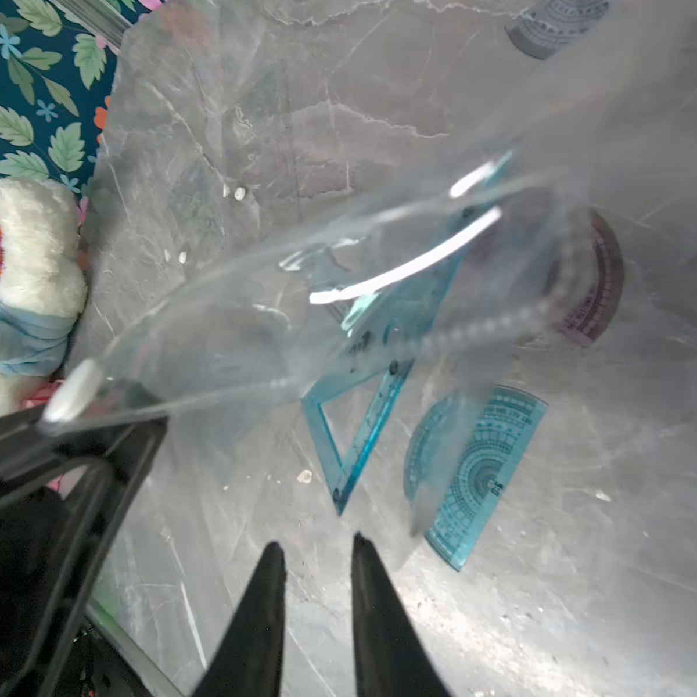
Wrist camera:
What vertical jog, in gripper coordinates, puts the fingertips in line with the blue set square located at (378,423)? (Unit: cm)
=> 6.9 down
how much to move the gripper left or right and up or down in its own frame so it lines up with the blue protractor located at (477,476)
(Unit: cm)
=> 9.4 right, 7.4 down
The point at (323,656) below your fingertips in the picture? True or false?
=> True
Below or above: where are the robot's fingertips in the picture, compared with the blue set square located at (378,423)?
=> Below
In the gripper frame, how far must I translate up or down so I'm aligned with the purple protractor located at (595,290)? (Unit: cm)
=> 1.9 up
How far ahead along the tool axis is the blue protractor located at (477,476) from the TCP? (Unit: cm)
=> 10.2
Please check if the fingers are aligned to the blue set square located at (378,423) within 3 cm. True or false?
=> False
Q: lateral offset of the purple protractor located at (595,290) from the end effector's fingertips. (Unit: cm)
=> 14.6 right
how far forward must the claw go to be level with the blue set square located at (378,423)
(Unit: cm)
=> 14.0
